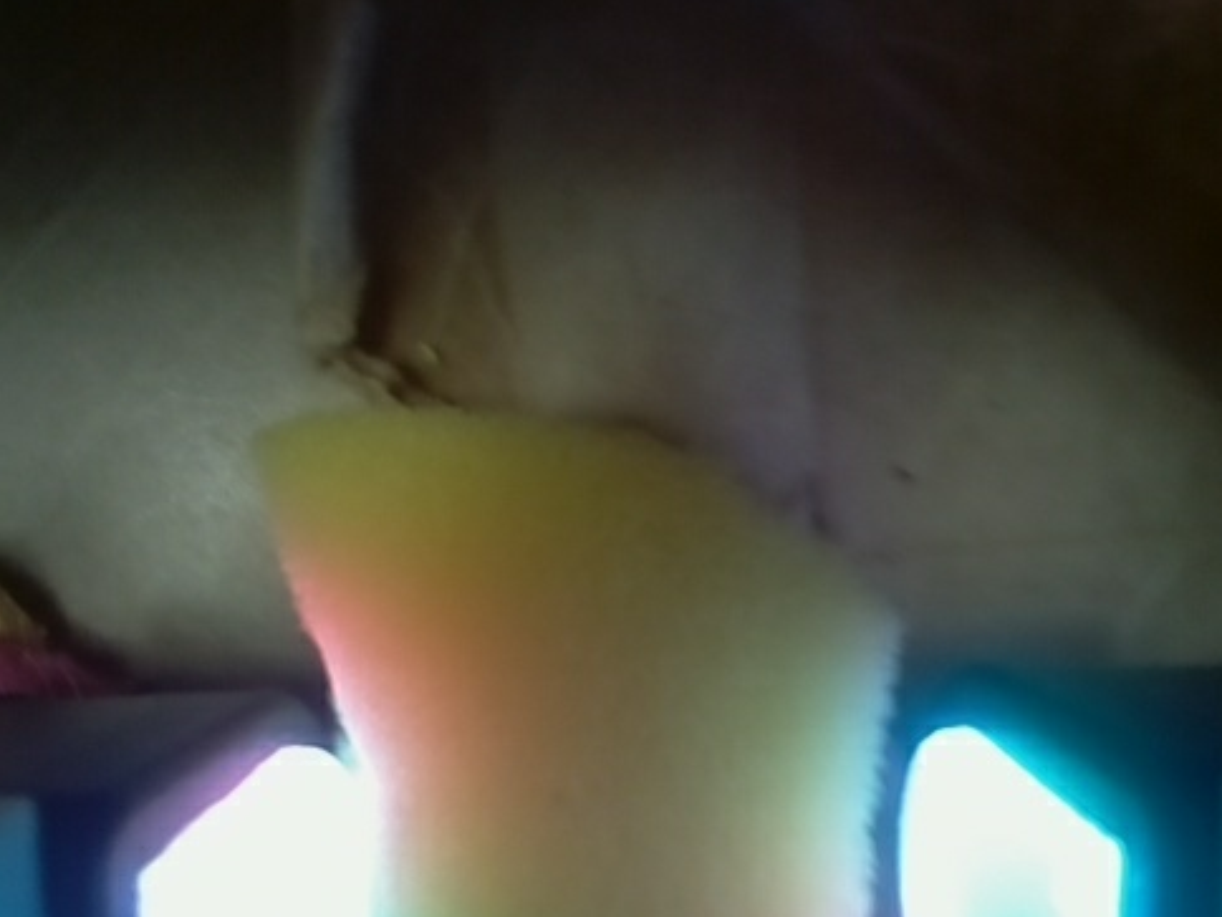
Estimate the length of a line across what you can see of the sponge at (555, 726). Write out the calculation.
Real span ≈ 5.2 cm
Edge pixels: (347, 726), (884, 726)
Apparent span = 884 - 347 = 537 px
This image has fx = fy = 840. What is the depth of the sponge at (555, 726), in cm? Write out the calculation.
Distance from the camera = focal length × real span / apparent span = 840 × 5.2 / 537 = 8.1 cm
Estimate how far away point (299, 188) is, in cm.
7.4
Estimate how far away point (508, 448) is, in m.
0.079
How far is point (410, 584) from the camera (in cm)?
7.8
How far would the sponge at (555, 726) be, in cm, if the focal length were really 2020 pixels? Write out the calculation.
Distance from the camera = focal length × real span / apparent span = 2020 × 5.2 / 537 = 19.6 cm
